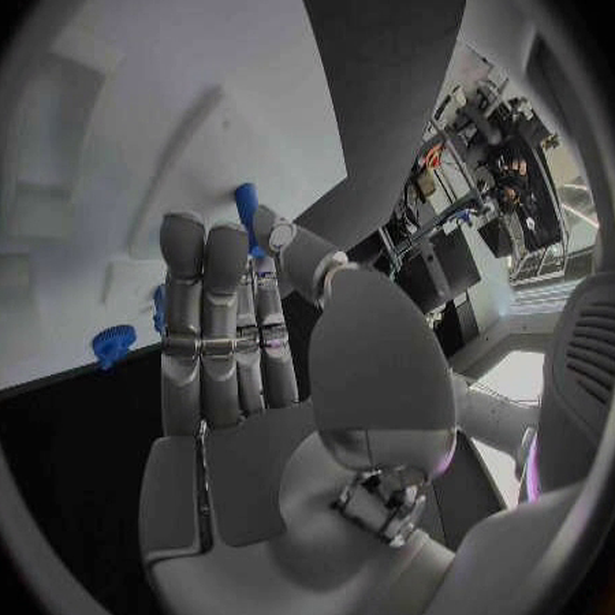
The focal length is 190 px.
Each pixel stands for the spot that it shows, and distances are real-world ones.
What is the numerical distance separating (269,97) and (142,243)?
0.11 metres

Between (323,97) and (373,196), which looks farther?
(373,196)

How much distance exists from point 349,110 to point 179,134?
0.404 feet

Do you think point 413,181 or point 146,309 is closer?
point 146,309

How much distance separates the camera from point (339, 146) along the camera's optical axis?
0.455 feet

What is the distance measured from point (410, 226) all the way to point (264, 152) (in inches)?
71.59

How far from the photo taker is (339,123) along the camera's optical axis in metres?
0.12

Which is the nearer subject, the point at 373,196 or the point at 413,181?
the point at 373,196

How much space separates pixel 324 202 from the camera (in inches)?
8.96

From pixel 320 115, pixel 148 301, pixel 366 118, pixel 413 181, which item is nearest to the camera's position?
pixel 320 115

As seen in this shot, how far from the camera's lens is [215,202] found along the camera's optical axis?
114 mm

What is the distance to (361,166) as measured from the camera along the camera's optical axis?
0.19 metres

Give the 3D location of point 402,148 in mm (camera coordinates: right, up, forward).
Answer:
(132, 170, 194)

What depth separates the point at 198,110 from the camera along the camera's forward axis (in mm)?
57

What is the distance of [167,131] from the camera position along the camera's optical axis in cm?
5.5

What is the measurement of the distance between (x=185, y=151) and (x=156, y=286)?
0.12m

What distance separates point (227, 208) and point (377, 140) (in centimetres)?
16.7

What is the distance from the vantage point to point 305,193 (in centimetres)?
17.8

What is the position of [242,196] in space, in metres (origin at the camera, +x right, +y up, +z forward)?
(-0.044, 0.062, 0.112)

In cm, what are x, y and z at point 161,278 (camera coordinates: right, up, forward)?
(-13.9, 2.1, 14.0)

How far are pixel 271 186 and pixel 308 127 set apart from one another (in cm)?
5.0

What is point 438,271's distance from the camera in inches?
37.36

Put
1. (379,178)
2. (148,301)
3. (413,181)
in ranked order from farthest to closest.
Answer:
(413,181)
(379,178)
(148,301)
